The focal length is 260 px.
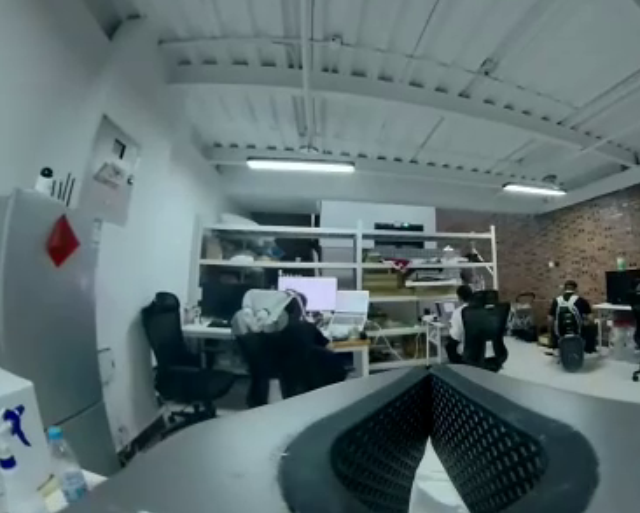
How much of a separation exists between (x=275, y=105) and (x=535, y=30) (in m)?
2.329

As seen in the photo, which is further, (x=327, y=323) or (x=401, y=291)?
(x=401, y=291)

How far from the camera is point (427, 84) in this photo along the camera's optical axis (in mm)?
1795

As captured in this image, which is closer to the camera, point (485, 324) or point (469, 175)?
point (485, 324)

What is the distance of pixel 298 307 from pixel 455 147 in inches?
103.25

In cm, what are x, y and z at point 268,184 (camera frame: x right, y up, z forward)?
(-76.8, 100.7, 387.4)

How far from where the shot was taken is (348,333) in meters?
2.316

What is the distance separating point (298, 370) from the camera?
5.315 ft

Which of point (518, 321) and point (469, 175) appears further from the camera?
point (518, 321)

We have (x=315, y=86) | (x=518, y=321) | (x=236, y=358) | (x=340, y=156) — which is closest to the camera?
(x=315, y=86)

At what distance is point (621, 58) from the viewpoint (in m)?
0.735

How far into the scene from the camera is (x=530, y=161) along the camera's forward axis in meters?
2.666

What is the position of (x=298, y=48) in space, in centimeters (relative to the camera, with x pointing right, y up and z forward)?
(-26.8, 149.0, 167.0)

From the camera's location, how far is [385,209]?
6.067 m

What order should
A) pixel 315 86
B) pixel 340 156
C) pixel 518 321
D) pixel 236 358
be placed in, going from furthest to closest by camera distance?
pixel 518 321, pixel 340 156, pixel 236 358, pixel 315 86

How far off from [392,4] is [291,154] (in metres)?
2.429

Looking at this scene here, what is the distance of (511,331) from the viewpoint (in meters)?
4.066

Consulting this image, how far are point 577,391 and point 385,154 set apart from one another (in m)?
3.585

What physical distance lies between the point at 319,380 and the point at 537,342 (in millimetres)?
3910

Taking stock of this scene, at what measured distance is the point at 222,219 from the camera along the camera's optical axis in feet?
12.465

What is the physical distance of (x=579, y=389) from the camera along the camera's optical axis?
5.400 feet

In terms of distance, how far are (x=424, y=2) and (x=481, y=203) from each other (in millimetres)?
3457

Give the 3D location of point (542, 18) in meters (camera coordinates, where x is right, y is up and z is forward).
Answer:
(1.225, 1.496, 0.829)
